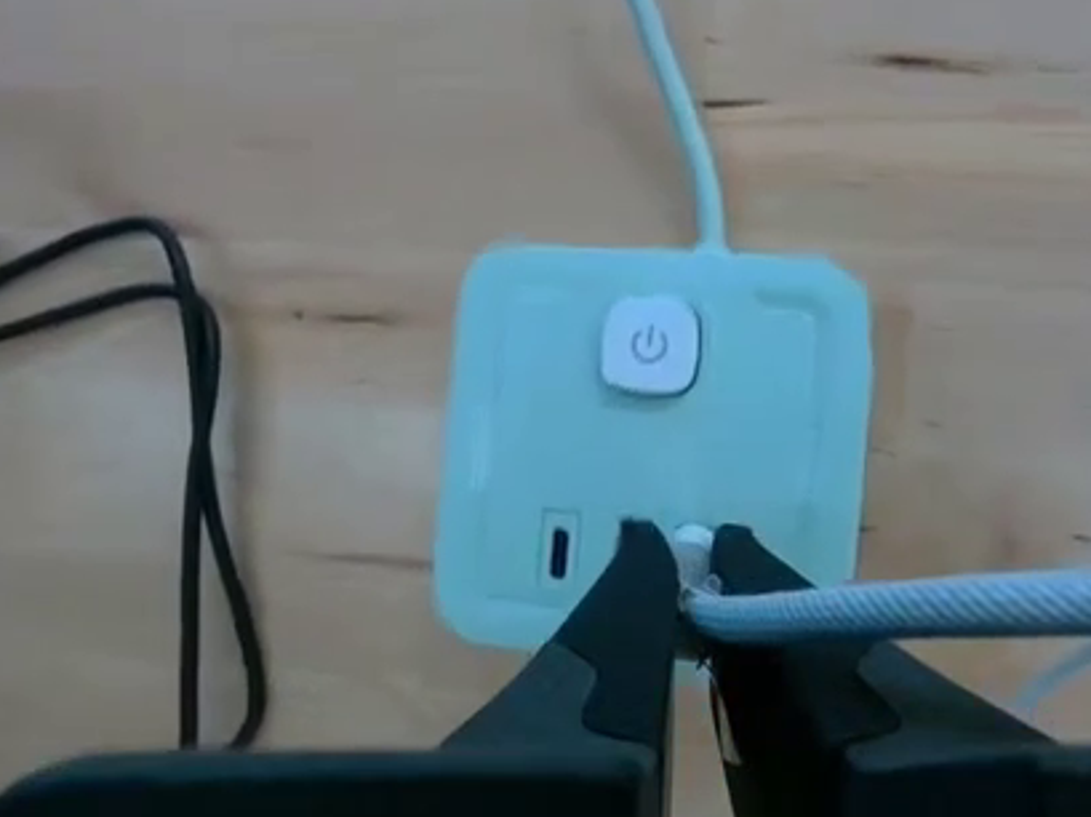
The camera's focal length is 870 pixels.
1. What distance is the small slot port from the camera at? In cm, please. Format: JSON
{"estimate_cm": 13.8}
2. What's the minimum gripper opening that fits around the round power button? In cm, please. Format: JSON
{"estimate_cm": 1.5}
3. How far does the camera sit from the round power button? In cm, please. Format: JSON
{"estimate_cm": 13.4}
